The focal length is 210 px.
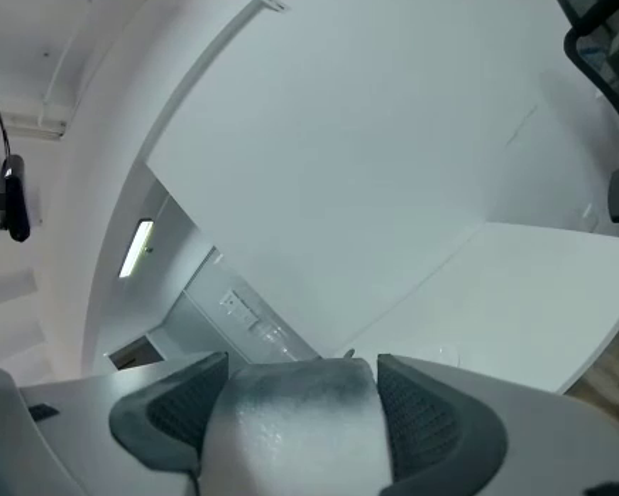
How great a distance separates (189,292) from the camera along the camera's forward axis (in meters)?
3.869

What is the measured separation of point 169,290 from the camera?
3.928 metres

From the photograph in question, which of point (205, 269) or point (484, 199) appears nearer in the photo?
point (484, 199)

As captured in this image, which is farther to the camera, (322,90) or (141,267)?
(141,267)

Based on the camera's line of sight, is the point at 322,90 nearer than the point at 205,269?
Yes

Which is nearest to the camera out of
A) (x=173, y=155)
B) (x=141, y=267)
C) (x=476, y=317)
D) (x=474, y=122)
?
(x=476, y=317)

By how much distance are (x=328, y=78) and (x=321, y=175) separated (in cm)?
41.4

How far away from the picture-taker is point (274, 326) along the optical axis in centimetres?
355.7

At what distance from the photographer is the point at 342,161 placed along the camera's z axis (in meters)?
0.794

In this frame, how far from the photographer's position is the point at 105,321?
3146 mm

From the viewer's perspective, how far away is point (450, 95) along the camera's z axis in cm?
65.4

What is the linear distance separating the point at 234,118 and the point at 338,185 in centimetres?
57.0

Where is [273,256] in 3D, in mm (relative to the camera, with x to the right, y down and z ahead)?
(-158, 37, 924)

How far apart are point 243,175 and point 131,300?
4.904m

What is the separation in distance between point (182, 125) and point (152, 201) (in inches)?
91.35

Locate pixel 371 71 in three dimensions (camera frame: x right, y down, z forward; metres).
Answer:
(0.253, -0.706, 0.705)

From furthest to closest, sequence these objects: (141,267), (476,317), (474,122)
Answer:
(141,267) → (474,122) → (476,317)

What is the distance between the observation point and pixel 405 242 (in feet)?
2.593

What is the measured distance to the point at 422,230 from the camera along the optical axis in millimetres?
769

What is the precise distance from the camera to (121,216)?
1.162 m

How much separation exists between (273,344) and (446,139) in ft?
12.638

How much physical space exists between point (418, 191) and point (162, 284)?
4.823m

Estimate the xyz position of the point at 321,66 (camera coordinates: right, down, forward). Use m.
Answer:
(0.057, -0.761, 0.741)
